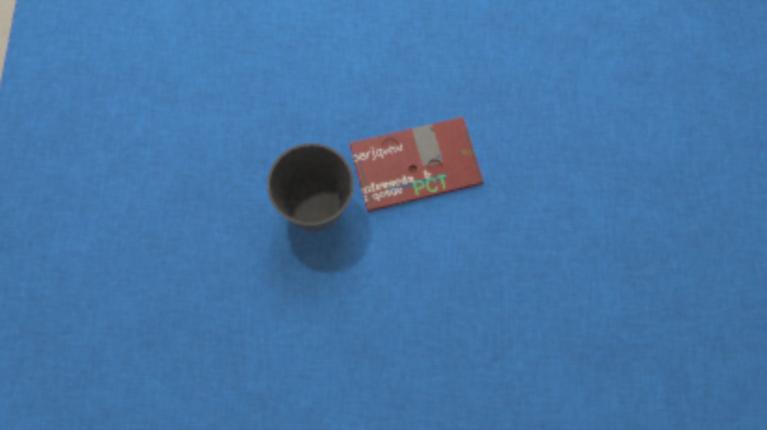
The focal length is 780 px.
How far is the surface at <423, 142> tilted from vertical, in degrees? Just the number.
90
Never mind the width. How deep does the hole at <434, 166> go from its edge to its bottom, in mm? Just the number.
5
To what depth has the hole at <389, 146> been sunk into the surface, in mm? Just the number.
3
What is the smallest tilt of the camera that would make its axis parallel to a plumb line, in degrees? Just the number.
16
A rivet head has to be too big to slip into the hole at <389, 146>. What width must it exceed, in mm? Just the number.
20
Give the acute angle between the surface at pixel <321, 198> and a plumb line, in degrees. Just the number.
90
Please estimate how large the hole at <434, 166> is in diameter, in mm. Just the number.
17
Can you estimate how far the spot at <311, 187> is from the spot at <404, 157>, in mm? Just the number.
110
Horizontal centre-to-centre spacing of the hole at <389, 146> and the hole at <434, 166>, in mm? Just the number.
56
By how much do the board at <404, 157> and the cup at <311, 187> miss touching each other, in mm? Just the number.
22
